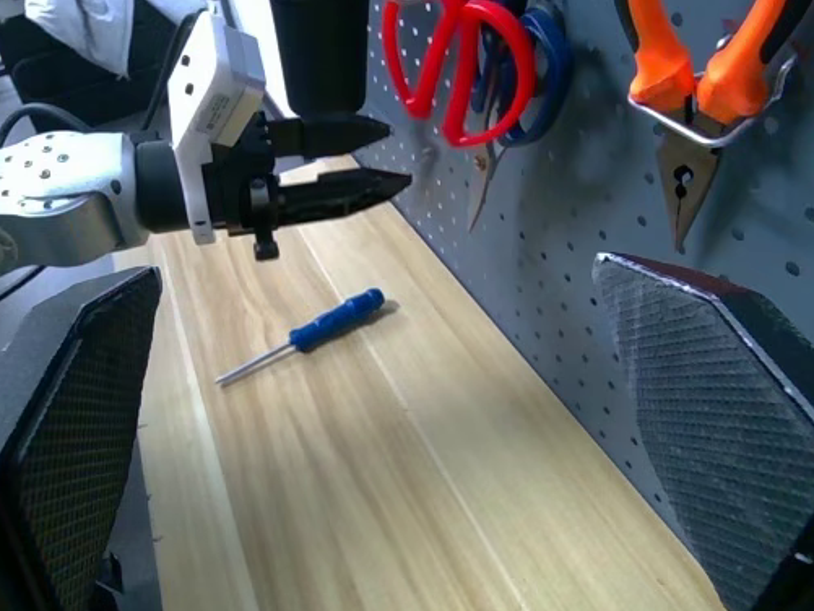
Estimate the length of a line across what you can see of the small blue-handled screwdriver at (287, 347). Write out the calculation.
Physical span: about 15.0 cm
Endpoints: (221, 384), (382, 296)
Apparent span = sqrt((382 - 221)^2 + (384 - 296)^2) = 183 px
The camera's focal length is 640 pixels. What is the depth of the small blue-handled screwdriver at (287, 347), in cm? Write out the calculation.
Depth = focal length * physical span / apparent span = 640 * 15.0 / 183 = 52.5 cm
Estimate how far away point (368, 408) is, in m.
0.466
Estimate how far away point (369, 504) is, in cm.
40.7
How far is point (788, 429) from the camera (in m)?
0.062
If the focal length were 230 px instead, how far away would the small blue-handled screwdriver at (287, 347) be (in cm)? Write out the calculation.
Depth = focal length * physical span / apparent span = 230 * 15.0 / 183 = 18.9 cm
